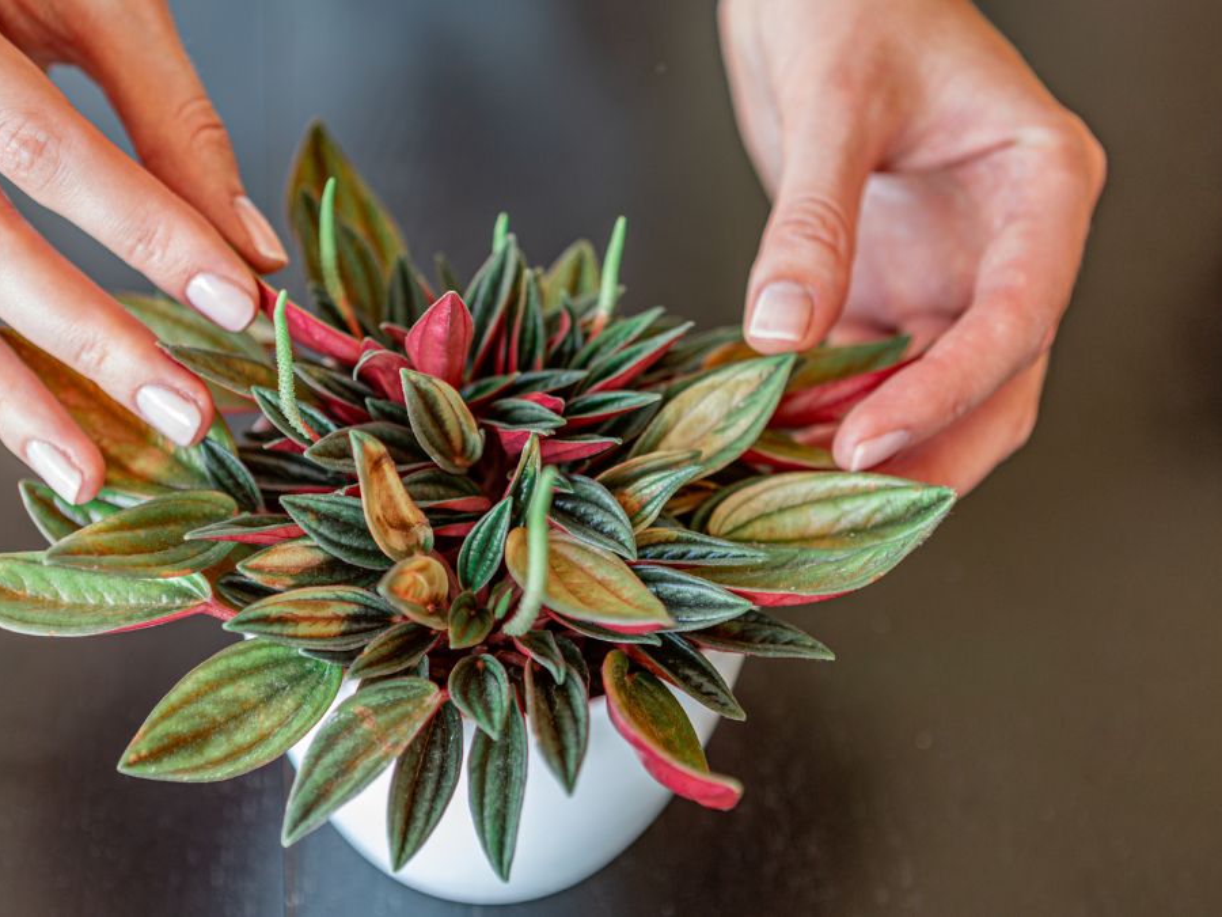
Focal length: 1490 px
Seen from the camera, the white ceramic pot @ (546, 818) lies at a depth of 39.6 cm.
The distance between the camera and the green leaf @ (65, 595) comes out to 36.8 cm.
